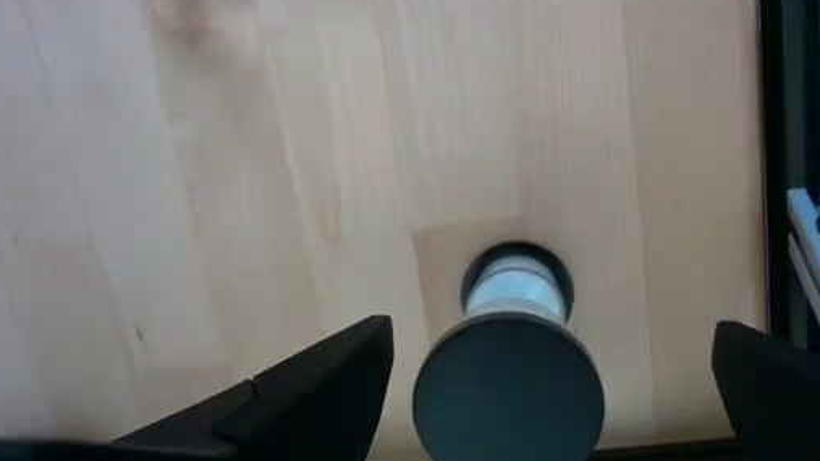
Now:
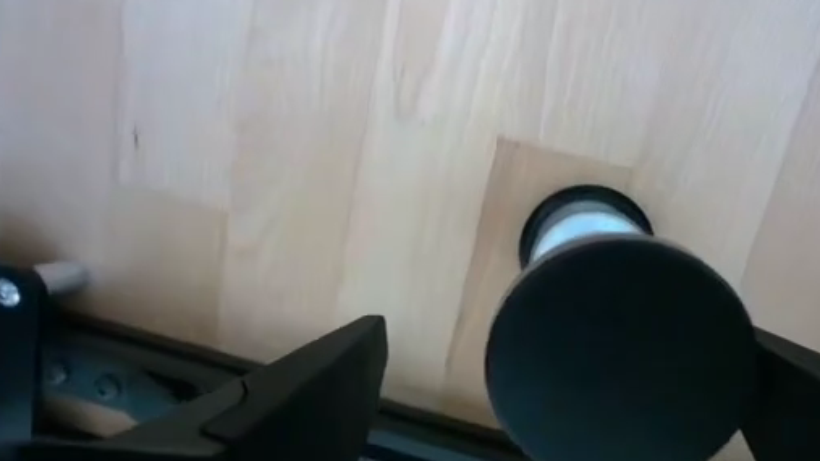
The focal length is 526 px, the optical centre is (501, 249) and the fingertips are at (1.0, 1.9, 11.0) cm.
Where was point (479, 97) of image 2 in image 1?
[384, 209]
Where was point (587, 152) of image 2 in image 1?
[482, 218]
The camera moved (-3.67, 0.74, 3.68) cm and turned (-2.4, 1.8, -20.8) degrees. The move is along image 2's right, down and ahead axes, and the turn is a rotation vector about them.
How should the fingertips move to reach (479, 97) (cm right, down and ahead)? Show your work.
In image 1: (384, 209)
Lens distortion: small
Without the rotation = (384, 209) rotated by (2.4, -1.8, 20.8) degrees = (392, 144)
Shift in x = 392 − 479 = -87 px
Pixels from centre = 392 − 501 = -109 px
Depth = (focal length × move right − pixels from centre × move ahead) ÷ shift = (526 × (-3.67) − (-109) × 3.68) ÷ (-87) = (-1930.42 − (-401.12)) ÷ (-87) = -1529.3 ÷ (-87) = 17.6 cm
Right of the camera = (x − centre x) × depth ÷ focal length = (479 − 501) × 17.6 ÷ 526 = -0.7 cm
Down from the camera = (y − centre y) × depth ÷ focal length = (97 − 249) × 17.6 ÷ 526 = -5.1 cm
From the fingertips = (right, down, depth) − fingertips = (-0.7, -5.1, 17.6) − (1.0, 1.9, 11.0) = (-1.7, -7.0, 6.6) cm
Between the fingers? no
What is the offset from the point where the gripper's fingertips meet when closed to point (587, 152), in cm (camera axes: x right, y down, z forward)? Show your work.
In image 1: (482, 218)
Lens distortion: small
Without the rotation = (482, 218) rotated by (2.4, -1.8, 20.8) degrees = (482, 189)
Shift in x = 482 − 587 = -105 px
Pixels from centre = 482 − 501 = -19 px
Depth = (focal length × move right − pixels from centre × move ahead) ÷ shift = (526 × (-3.67) − (-19) × 3.68) ÷ (-105) = (-1930.42 − (-69.92)) ÷ (-105) = -1860.5 ÷ (-105) = 17.7 cm
Right of the camera = (x − centre x) × depth ÷ focal length = (587 − 501) × 17.7 ÷ 526 = 2.9 cm
Down from the camera = (y − centre y) × depth ÷ focal length = (152 − 249) × 17.7 ÷ 526 = -3.3 cm
From the fingertips = (right, down, depth) − fingertips = (2.9, -3.3, 17.7) − (1.0, 1.9, 11.0) = (1.9, -5.2, 6.7) cm
Between the fingers? no
